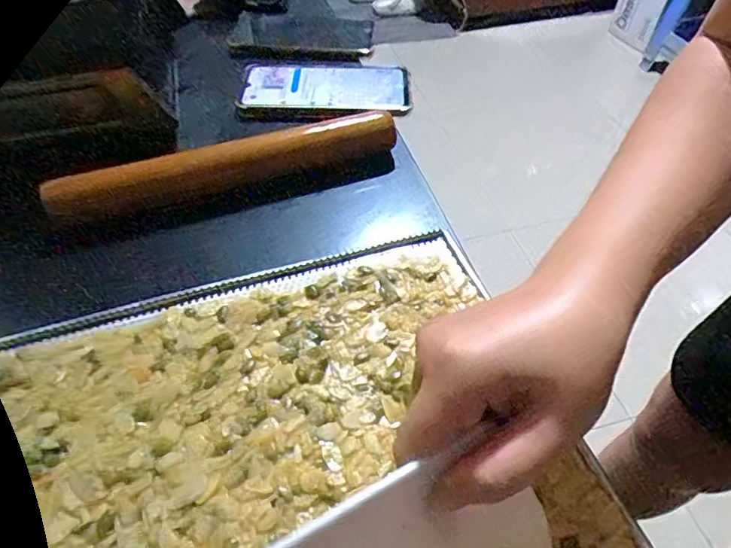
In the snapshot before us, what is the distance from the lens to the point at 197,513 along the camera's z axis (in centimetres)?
26.6

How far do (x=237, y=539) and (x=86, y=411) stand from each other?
12.0cm

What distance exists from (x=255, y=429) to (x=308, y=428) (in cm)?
3.0

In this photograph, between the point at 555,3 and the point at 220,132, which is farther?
the point at 555,3

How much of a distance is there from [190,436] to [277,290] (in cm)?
11.2

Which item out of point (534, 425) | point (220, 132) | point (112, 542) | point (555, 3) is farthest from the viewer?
point (555, 3)

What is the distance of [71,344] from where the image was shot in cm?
33.5

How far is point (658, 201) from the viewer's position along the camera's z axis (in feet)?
0.860

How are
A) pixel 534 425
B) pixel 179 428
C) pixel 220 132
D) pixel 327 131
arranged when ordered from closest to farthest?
1. pixel 534 425
2. pixel 179 428
3. pixel 327 131
4. pixel 220 132

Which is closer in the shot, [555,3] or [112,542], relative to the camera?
[112,542]

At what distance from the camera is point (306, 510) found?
10.49 inches

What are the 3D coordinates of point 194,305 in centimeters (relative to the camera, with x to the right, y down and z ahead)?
(-11.5, 2.1, 35.1)

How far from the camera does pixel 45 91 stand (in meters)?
0.404

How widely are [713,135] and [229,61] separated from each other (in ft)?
1.702

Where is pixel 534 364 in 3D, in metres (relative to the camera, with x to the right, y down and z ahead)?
(0.065, 0.035, 0.202)

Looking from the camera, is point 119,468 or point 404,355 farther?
point 404,355

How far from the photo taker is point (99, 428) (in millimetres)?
297

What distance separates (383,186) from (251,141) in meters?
0.116

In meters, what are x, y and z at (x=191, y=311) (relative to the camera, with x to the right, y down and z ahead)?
(-0.116, 0.025, 0.348)

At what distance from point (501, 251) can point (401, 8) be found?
122.0cm

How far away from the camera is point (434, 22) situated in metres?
2.426

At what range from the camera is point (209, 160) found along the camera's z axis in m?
0.404

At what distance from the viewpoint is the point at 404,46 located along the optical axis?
2.353 metres
